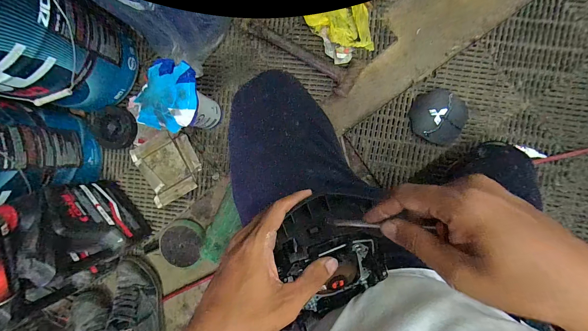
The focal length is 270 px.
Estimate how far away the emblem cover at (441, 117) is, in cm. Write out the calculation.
Opposite edges: (407, 115), (468, 115)
Physical span parallel to the image plane ≈ 15.4 cm
Span in pixels = 468 − 407 = 61 px
Depth = focal length × physical span ÷ span in pixels = 270 × 15.4 ÷ 61 = 68.2 cm
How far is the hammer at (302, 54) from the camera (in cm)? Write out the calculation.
Opposite edges: (244, 27), (361, 72)
Physical span parallel to the image plane ≈ 32.4 cm
Span in pixels = √((361 − 244)² + (72 − 27)²) = 125 px
Depth = focal length × physical span ÷ span in pixels = 270 × 32.4 ÷ 125 = 70.0 cm
